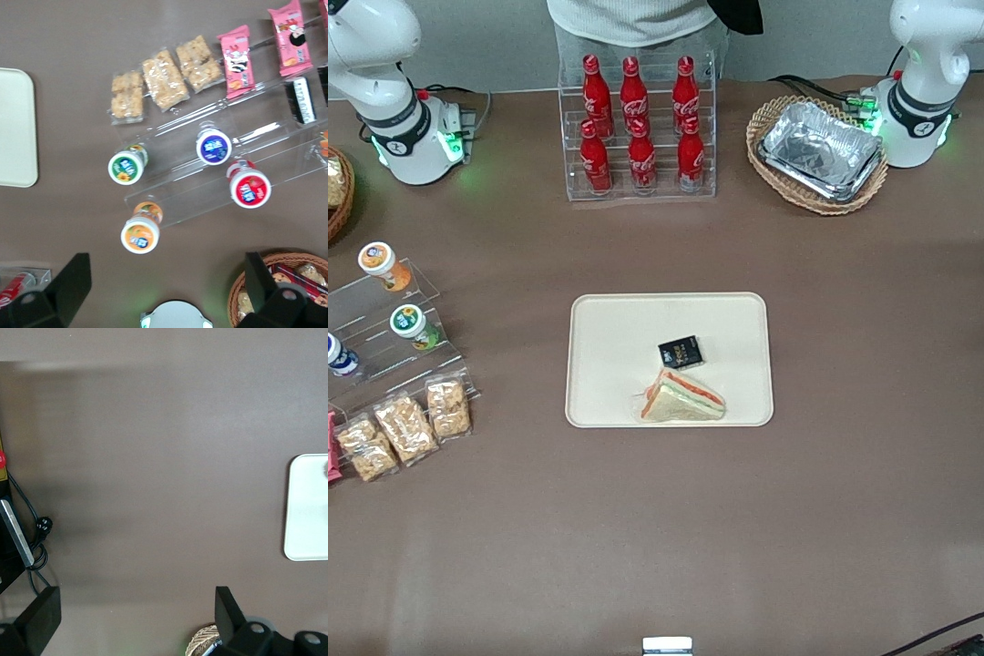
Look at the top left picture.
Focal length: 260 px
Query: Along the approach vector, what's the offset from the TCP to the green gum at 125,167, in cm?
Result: 27.7 centimetres
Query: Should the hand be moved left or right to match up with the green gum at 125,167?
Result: left
